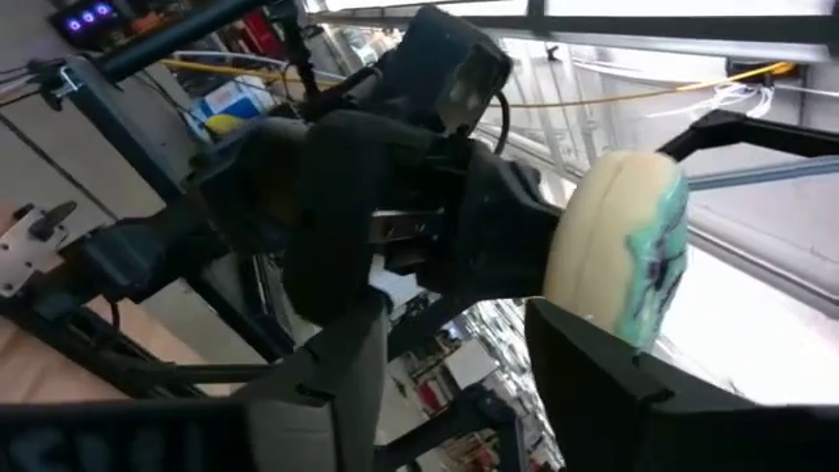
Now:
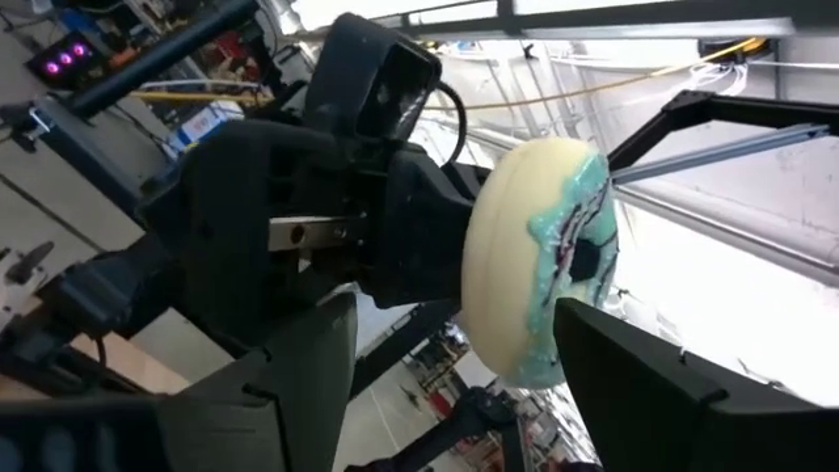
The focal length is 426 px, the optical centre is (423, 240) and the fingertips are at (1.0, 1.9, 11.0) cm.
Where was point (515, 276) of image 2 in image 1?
[608, 288]
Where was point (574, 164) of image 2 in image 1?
[667, 181]
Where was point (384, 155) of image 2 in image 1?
[459, 152]
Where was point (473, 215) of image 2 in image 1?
[564, 223]
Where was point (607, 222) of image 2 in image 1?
[679, 238]
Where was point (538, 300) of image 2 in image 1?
[630, 313]
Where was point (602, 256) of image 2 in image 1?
[669, 270]
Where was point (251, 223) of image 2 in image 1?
[357, 216]
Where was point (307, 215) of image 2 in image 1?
[394, 209]
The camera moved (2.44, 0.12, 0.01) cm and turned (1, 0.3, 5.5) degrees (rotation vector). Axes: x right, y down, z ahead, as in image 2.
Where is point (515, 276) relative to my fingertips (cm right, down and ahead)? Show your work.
Match in image 1: (608, 288)
Lens distortion: small
Corrected for the turn = (608, 288) rotated by (-1, -0.3, -5.5) degrees = (610, 278)
Parallax in x = 610 - 515 = 95 px
Pixels from centre = 610 - 423 = 187 px
Depth = (focal length * move right - pixels from centre * move ahead) / parallax = (426 * 2.44 - 187 * 0.01) / 95 = (1039.44 - 1.87) / 95 = 1037.57 / 95 = 10.9 cm
Right of the camera = (x - centre x) * depth / focal length = (515 - 423) * 10.9 / 426 = 2.4 cm
Down from the camera = (y - centre y) * depth / focal length = (276 - 240) * 10.9 / 426 = 0.9 cm
From the fingertips = (right, down, depth) - fingertips = (2.4, 0.9, 10.9) - (1.0, 1.9, 11.0) = (1.4, -1.0, -0.1) cm
Between the fingers? yes
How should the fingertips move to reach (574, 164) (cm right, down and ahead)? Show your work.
Match in image 1: (667, 181)
Lens distortion: small
Corrected for the turn = (667, 181) rotated by (-1, -0.3, -5.5) degrees = (657, 166)
Parallax in x = 657 - 574 = 83 px
Pixels from centre = 657 - 423 = 234 px
Depth = (focal length * move right - pixels from centre * move ahead) / parallax = (426 * 2.44 - 234 * 0.01) / 83 = (1039.44 - 2.34) / 83 = 1037.1 / 83 = 12.5 cm
Right of the camera = (x - centre x) * depth / focal length = (574 - 423) * 12.5 / 426 = 4.4 cm
Down from the camera = (y - centre y) * depth / focal length = (164 - 240) * 12.5 / 426 = -2.2 cm
From the fingertips = (right, down, depth) - fingertips = (4.4, -2.2, 12.5) - (1.0, 1.9, 11.0) = (3.4, -4.1, 1.5) cm
Between the fingers? no
